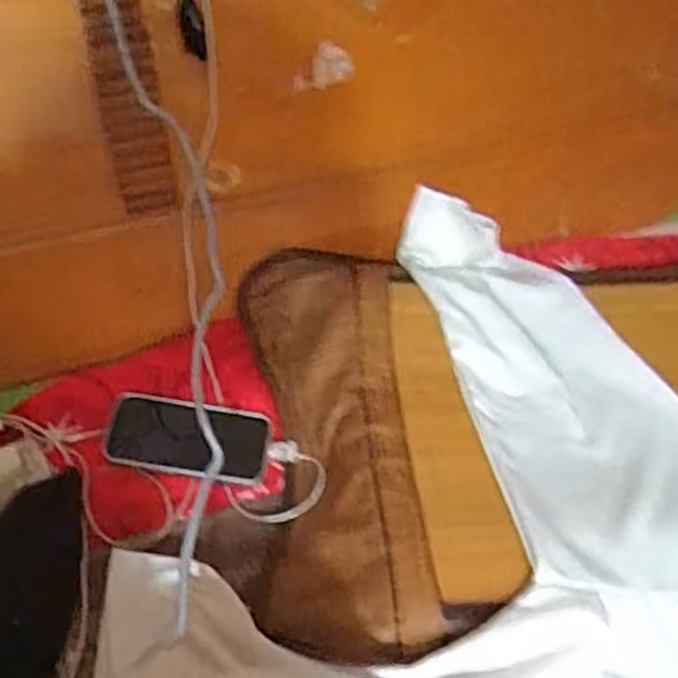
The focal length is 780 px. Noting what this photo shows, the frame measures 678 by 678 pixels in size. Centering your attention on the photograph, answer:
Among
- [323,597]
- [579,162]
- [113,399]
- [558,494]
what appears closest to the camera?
[323,597]

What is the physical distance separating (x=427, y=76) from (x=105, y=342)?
15.98 inches

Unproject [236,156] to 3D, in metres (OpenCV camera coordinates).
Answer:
(-0.100, -0.169, 0.737)

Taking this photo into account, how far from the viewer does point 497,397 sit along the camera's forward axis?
70.3 cm

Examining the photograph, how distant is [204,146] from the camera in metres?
0.701

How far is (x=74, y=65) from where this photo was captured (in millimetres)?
653

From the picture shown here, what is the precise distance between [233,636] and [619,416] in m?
0.377

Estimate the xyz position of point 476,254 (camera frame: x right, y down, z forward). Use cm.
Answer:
(13.0, -8.1, 79.6)

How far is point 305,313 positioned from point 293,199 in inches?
4.64

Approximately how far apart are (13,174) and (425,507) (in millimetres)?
455

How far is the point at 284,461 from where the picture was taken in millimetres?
707

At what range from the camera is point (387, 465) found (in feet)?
2.138

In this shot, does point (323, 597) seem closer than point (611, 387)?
Yes

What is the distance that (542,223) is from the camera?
0.873 m

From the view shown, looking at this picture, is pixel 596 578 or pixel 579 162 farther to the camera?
pixel 579 162

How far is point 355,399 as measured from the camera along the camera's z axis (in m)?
0.697

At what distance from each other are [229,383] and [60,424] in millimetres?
166

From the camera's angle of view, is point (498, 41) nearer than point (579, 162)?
Yes

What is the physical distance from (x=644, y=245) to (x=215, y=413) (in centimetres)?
50.7

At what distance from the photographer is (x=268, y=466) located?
2.316 ft

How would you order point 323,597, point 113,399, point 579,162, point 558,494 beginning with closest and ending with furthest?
point 323,597
point 558,494
point 113,399
point 579,162

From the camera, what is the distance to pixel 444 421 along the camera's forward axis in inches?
26.94

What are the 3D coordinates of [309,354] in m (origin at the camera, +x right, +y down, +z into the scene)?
(-0.031, 0.016, 0.724)
